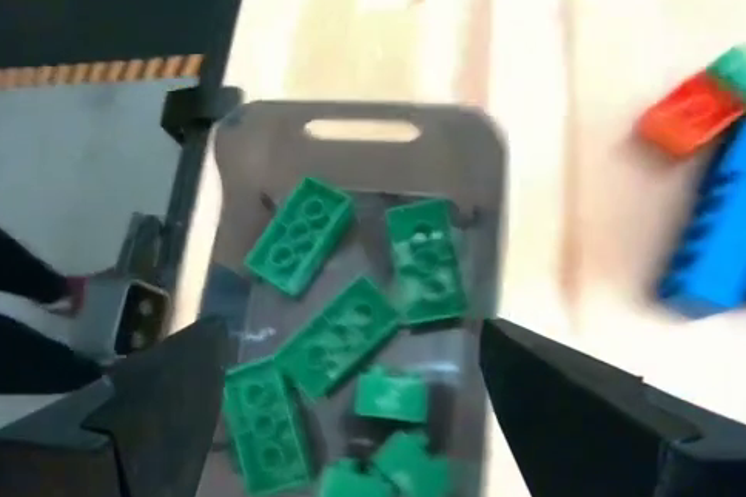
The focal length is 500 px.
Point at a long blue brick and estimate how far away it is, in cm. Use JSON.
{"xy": [706, 278], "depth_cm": 22.3}
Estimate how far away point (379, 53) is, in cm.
33.4
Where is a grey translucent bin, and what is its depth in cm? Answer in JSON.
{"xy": [446, 165], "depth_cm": 26.4}
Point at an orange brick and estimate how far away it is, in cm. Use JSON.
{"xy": [689, 116], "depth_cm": 25.8}
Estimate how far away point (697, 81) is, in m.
0.26
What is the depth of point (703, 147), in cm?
26.5
